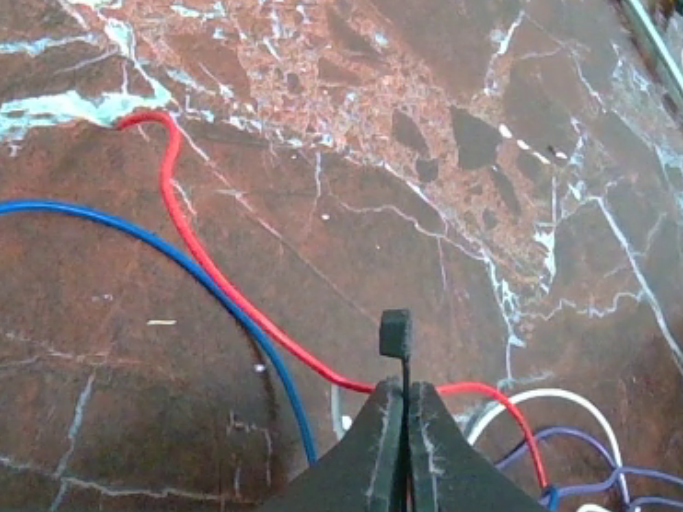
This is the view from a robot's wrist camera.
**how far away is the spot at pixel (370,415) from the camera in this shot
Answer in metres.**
0.122 metres

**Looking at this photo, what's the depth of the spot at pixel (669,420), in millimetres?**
250 millimetres

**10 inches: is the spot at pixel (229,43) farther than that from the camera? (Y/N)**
N

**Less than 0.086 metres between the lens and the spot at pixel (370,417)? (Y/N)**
N

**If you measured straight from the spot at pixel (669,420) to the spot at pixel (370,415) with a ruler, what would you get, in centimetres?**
17.5 centimetres

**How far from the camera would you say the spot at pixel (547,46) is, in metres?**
0.312 metres

